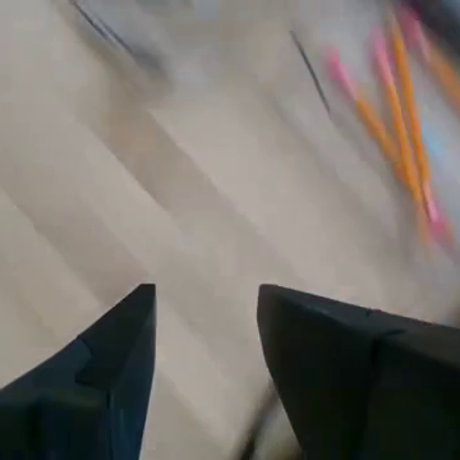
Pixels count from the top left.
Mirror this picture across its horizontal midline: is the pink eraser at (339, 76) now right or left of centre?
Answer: right
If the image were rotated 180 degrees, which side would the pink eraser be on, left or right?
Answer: left
